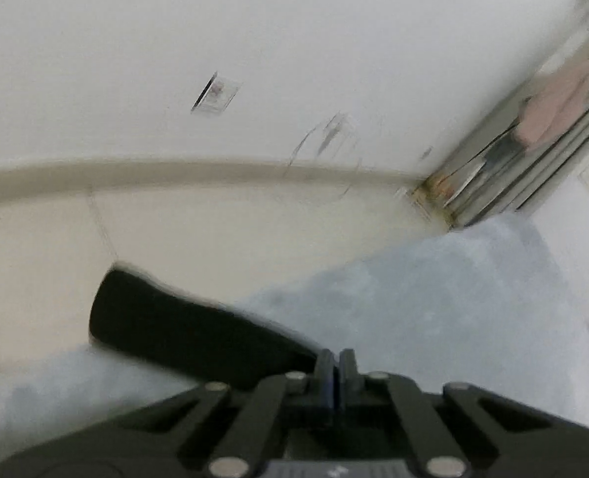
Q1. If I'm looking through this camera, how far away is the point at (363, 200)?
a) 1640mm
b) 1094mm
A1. a

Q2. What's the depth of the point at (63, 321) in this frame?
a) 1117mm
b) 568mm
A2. b

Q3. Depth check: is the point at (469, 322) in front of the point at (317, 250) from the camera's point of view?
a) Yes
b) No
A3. a

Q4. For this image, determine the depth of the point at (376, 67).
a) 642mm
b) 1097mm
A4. b

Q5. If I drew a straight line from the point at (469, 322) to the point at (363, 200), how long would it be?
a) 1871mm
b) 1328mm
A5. b

